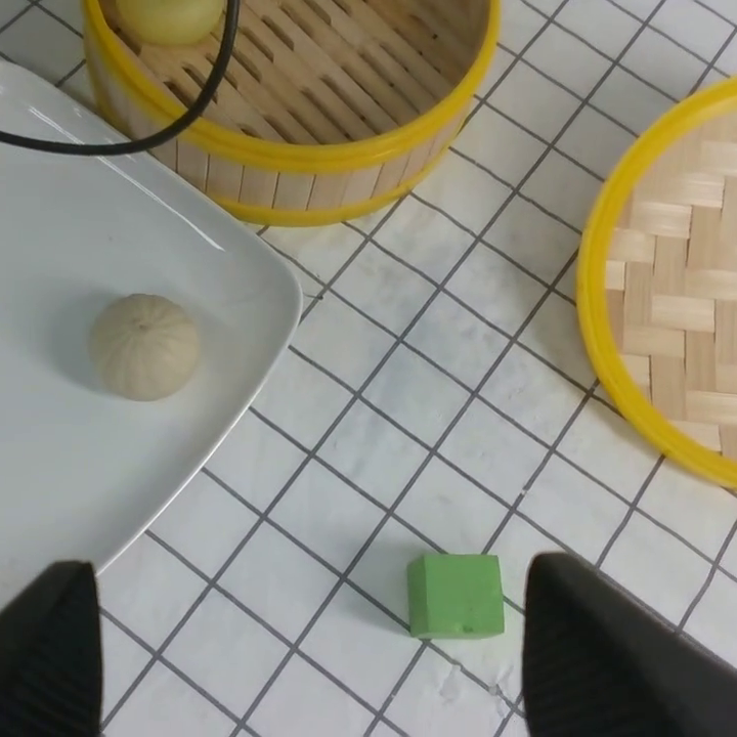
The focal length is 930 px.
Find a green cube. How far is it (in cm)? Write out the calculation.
Location: (453, 581)
Opposite edges: (408, 596), (502, 596)
Size in pixels = 502 − 408 = 94 px
True size ≈ 4.1 cm
Distance = focal length × true size / size in pixels = 930 × 4.1 / 94 = 40.6 cm
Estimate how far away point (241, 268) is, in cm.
48.2
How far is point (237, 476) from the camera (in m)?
0.454
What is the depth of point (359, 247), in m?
0.508
